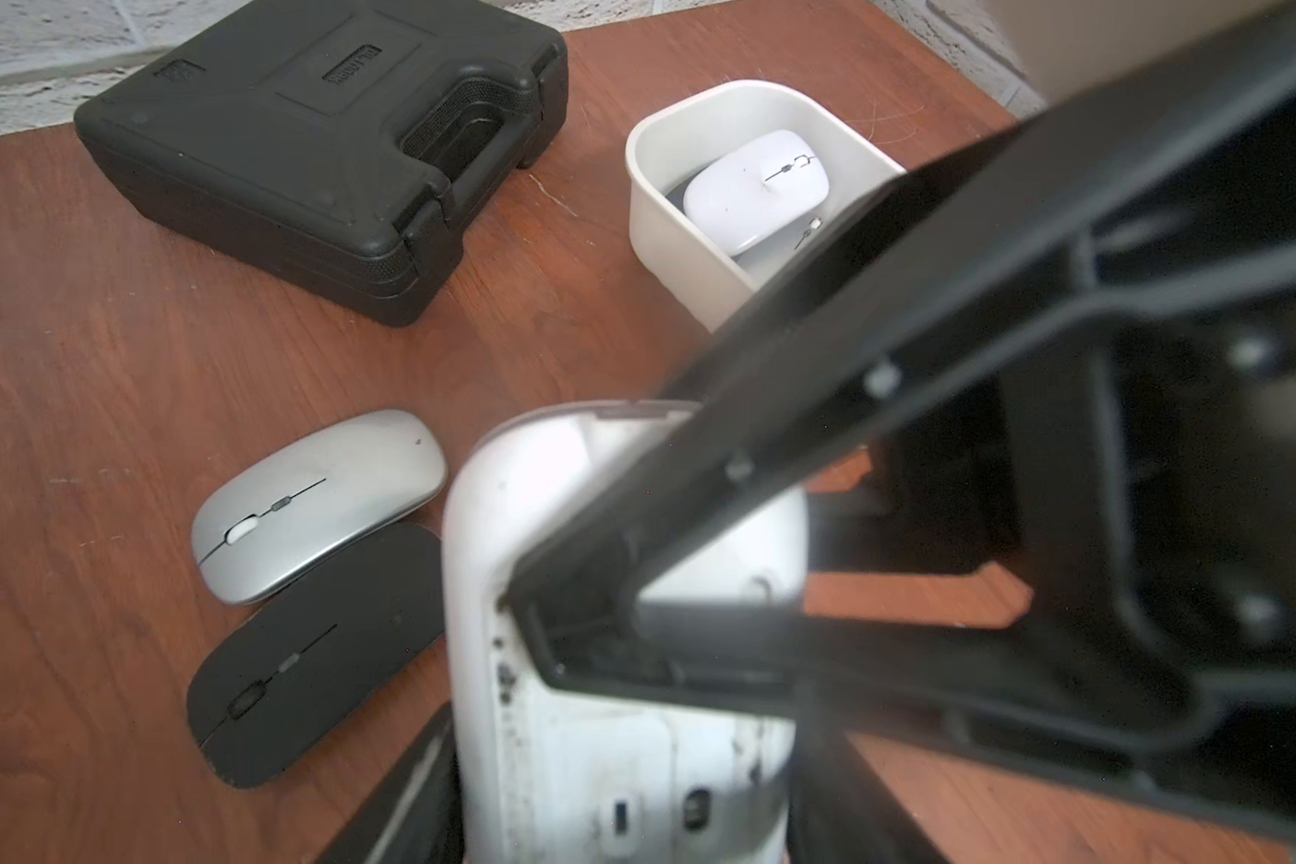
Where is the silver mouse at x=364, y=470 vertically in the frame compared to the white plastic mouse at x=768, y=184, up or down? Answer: Down.
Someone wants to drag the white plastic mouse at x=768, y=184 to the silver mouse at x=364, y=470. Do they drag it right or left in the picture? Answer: Left.
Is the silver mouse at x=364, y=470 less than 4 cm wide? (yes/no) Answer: No.
